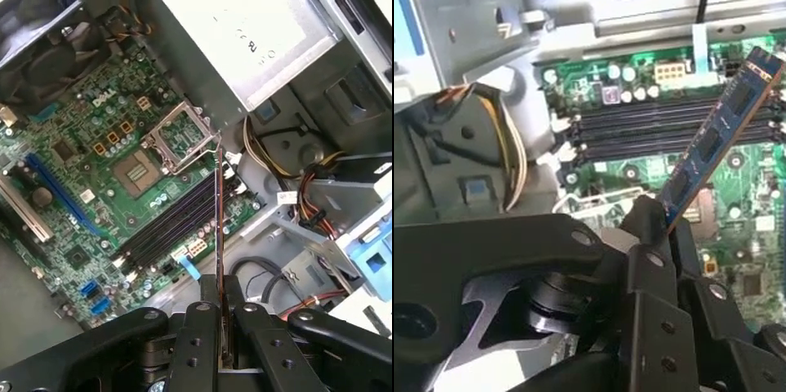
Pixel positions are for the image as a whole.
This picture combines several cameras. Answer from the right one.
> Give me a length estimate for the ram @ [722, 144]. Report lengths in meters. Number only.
0.052
